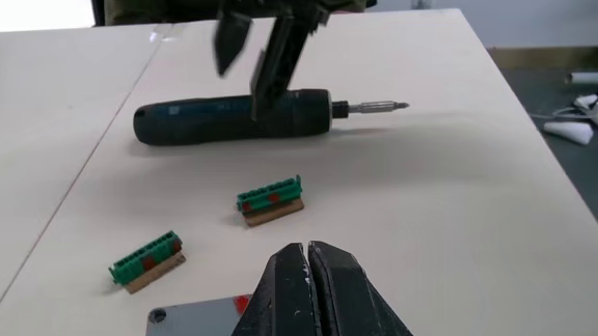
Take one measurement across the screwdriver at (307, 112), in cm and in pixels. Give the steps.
True size ≈ 24.7 cm
Endpoints: (134, 127), (407, 104)
Apparent size = √((407 - 134)² + (127 - 104)²) = 274 px
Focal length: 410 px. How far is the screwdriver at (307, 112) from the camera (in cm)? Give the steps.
Depth = focal length × true size / apparent size = 410 × 24.7 / 274 = 37.0 cm
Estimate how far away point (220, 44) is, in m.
0.286
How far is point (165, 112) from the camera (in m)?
0.355
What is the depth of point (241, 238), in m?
0.286
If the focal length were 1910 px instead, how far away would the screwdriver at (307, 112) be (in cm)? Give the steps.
Depth = focal length × true size / apparent size = 1910 × 24.7 / 274 = 172.2 cm
